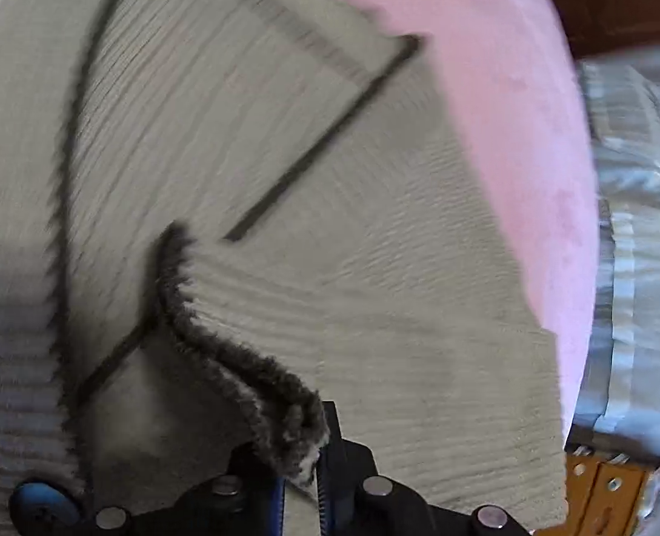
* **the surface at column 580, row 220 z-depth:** 0.386 m
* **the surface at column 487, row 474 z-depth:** 0.171 m
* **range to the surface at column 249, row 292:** 0.110 m
